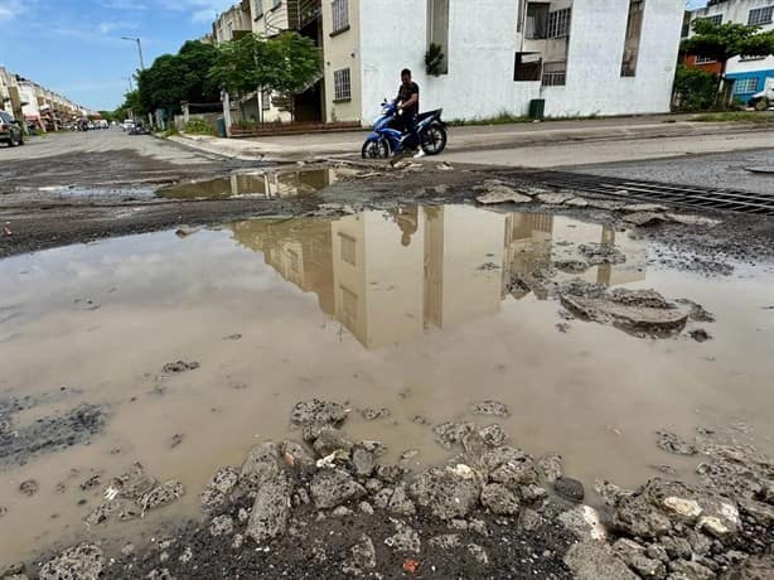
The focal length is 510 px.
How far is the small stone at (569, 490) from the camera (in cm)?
161.9
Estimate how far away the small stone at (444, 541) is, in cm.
142.8
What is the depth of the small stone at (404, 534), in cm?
143.7
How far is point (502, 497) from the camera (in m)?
1.560
